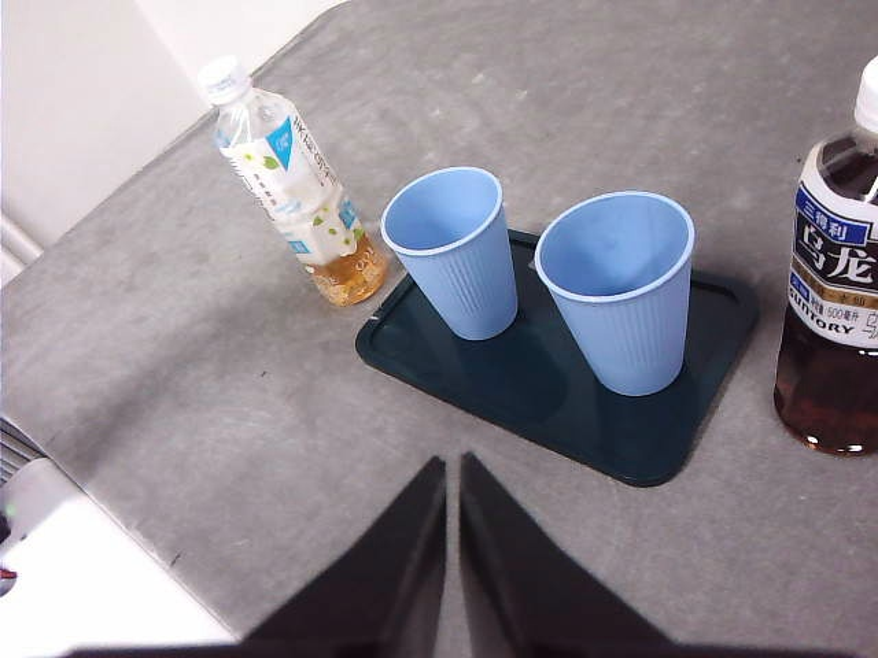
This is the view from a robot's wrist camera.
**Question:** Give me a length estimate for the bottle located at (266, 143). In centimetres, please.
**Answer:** 21.3cm

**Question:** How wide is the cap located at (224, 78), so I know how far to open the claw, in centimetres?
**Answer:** 3.1cm

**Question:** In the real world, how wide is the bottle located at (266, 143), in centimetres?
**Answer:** 5.7cm

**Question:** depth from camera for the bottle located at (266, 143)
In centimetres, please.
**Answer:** 42.0cm

